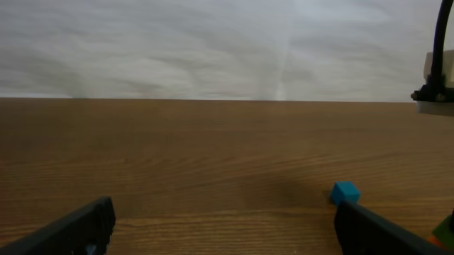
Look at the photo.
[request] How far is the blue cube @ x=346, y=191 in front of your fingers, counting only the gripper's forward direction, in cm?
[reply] 19.0 centimeters
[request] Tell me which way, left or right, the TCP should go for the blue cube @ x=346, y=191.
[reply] right
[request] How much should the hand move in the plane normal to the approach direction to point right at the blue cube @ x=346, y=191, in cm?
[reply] 16.5 centimeters right; 15.2 centimeters down
